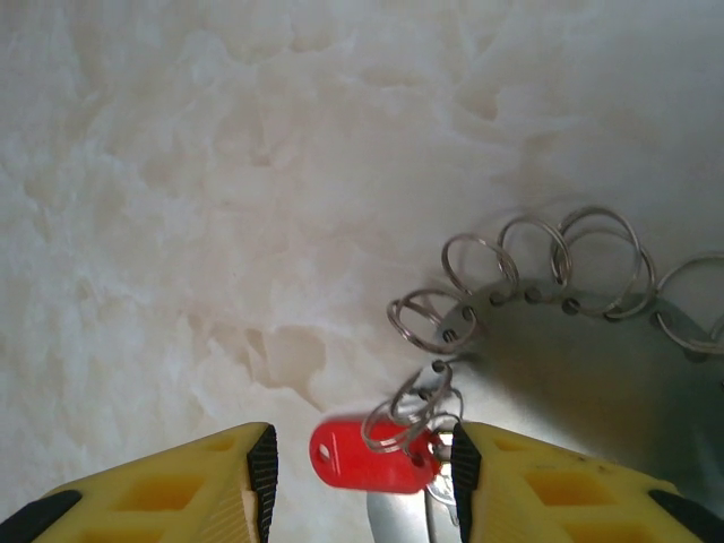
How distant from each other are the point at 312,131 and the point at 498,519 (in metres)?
0.14

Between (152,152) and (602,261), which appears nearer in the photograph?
(602,261)

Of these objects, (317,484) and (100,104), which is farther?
(100,104)

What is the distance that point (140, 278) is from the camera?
8.50 inches

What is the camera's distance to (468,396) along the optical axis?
5.12 inches

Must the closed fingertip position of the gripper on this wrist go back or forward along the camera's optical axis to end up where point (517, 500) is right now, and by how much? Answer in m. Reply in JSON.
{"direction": "back", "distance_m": 0.032}

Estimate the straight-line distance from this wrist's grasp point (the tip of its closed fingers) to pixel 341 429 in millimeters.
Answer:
60

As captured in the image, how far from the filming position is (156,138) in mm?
211

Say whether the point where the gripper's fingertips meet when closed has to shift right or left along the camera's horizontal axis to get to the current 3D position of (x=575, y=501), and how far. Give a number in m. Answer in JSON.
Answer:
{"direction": "right", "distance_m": 0.034}

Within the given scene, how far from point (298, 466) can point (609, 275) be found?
0.12 m

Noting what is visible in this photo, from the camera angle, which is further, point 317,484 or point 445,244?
point 317,484

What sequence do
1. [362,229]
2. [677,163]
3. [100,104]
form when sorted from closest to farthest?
[677,163] → [362,229] → [100,104]

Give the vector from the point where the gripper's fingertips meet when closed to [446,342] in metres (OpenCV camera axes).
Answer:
(0.025, -0.015, 0.041)

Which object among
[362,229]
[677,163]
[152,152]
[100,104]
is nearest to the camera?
[677,163]

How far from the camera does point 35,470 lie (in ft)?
0.88

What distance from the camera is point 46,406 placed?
0.866ft

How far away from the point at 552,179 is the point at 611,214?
0.057ft

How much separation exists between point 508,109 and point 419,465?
107 mm

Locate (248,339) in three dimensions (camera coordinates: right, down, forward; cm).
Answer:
(-4.5, 2.5, 17.7)

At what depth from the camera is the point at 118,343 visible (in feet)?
0.74

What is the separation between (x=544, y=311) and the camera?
11.9 centimetres

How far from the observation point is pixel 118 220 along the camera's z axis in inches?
8.95

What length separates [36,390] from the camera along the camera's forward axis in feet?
0.89

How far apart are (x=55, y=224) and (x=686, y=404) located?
0.31 meters

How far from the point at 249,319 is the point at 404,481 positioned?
84mm

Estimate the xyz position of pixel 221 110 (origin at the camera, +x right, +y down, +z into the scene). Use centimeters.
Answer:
(-6.0, -7.0, 18.8)

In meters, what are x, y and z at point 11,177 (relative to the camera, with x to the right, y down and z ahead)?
(-0.235, -0.066, 0.295)
